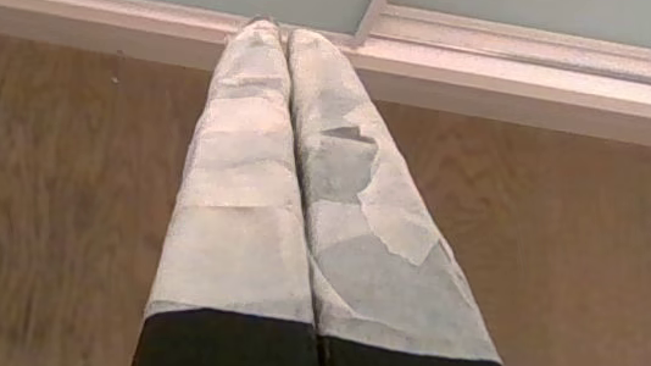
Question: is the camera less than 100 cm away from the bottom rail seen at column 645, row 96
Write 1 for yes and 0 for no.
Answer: 1

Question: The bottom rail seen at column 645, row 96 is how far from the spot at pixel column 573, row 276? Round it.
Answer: The spot at pixel column 573, row 276 and the bottom rail seen at column 645, row 96 are 19 cm apart.

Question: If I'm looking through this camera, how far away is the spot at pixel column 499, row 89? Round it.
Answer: As far as I can tell, the spot at pixel column 499, row 89 is 80 cm from the camera.

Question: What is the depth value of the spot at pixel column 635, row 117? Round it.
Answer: Along the camera's viewing axis, the spot at pixel column 635, row 117 is 85 cm out.

